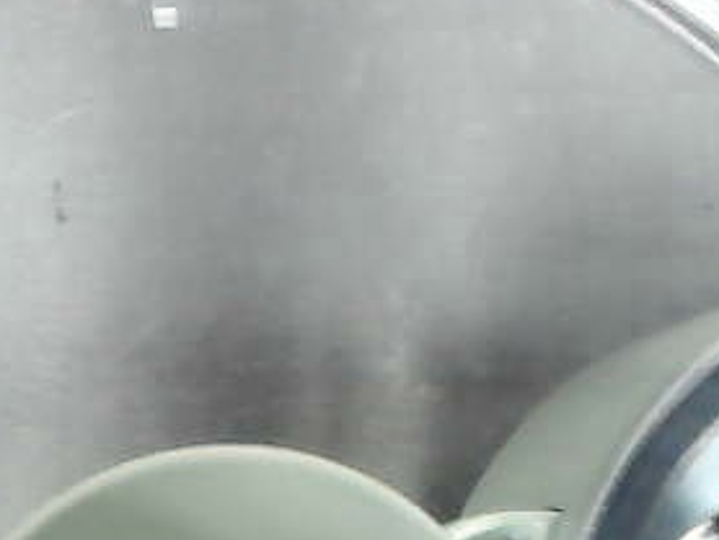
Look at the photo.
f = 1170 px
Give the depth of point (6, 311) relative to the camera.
404 mm.

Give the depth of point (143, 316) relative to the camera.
410 mm.

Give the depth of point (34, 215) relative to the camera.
415 mm.

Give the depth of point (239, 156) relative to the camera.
431 mm.

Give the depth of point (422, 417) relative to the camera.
414 mm.

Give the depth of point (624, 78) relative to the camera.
456 mm.

